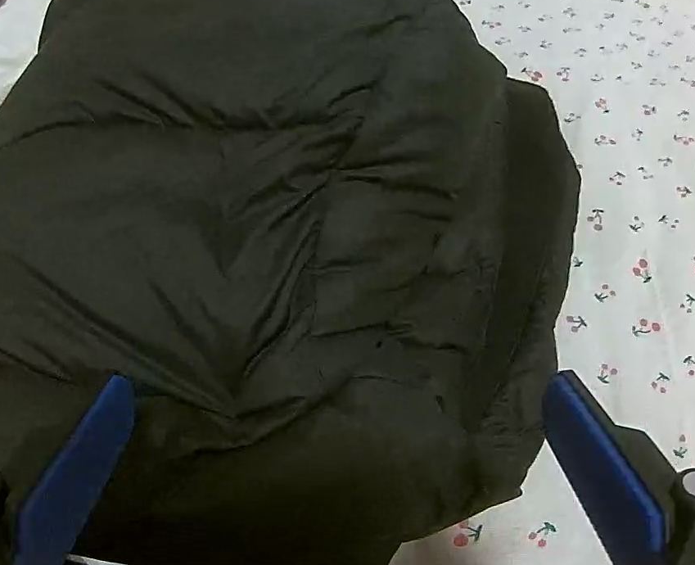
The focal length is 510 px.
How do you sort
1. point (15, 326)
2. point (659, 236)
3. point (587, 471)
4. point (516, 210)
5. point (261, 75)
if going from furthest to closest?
point (659, 236) → point (516, 210) → point (261, 75) → point (15, 326) → point (587, 471)

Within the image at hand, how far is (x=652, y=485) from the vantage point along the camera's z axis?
0.224 ft

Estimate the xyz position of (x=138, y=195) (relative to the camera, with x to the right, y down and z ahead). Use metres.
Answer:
(-0.070, -0.028, 0.158)

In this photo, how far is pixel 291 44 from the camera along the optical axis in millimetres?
176

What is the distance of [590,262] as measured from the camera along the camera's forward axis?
28.5cm

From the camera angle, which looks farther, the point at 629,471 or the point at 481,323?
the point at 481,323

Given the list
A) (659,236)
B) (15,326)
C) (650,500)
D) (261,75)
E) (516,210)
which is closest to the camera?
(650,500)

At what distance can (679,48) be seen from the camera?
37.6 centimetres

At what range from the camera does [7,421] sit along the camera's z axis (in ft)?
0.424

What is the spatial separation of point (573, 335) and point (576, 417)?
188 millimetres

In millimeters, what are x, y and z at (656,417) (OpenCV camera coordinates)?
(162, 75, 224)

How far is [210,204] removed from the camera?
0.162 metres

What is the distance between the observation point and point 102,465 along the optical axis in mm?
98

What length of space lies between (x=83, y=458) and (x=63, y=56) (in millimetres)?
196

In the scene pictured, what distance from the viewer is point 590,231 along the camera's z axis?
11.68 inches

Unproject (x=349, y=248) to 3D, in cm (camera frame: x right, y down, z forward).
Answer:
(0.1, -1.1, 16.6)

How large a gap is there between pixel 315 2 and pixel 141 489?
18.9cm

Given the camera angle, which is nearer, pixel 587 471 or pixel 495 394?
pixel 587 471

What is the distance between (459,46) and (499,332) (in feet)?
0.394

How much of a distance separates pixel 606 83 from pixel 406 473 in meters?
0.373

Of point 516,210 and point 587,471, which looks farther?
point 516,210

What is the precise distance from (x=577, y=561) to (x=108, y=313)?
22.3cm

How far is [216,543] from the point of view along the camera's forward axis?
13.9 cm
